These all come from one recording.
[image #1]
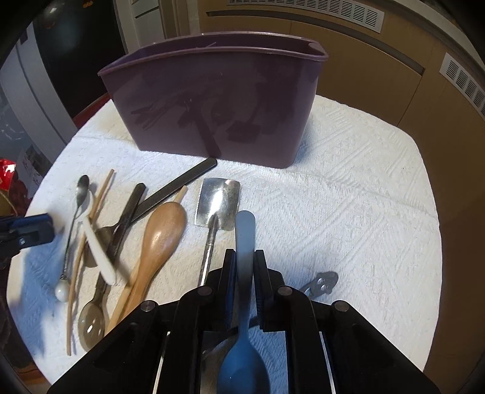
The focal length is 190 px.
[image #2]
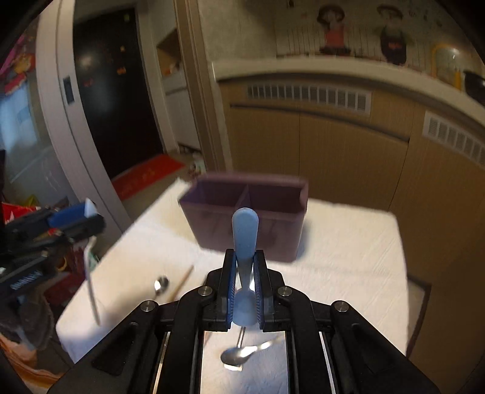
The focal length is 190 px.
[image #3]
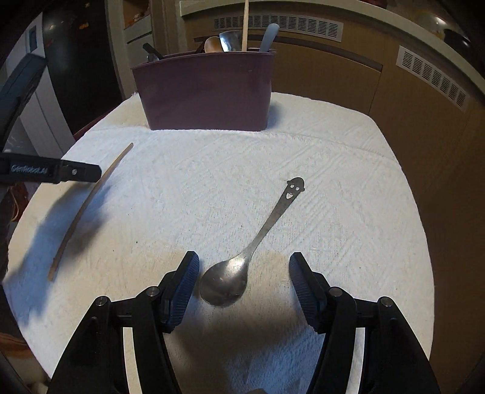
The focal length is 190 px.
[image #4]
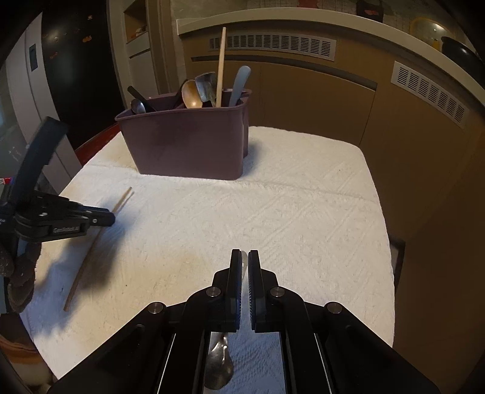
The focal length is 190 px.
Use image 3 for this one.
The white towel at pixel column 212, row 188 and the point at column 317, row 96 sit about six hundred forty-one millimetres from each other.
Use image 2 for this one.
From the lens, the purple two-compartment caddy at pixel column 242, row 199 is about two hundred eighty-two millimetres away.
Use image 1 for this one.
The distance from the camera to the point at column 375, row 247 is one hundred twenty-nine millimetres.
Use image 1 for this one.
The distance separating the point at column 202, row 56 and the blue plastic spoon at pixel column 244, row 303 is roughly one hundred sixty-one millimetres.
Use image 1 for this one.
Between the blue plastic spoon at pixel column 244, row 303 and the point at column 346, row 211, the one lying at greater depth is the point at column 346, row 211.
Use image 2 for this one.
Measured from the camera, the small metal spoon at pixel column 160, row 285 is two hundred seventy-eight millimetres away.
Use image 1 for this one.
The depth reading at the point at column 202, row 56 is eighty-six millimetres.
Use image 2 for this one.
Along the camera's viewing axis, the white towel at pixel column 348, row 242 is two hundred ninety-seven millimetres out.
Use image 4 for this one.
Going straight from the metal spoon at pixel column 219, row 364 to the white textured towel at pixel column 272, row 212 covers one hundred seventy-three millimetres.
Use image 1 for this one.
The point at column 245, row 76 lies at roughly ninety-five millimetres from the camera.
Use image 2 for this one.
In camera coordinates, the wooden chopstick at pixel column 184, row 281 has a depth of two hundred eighty-four millimetres.
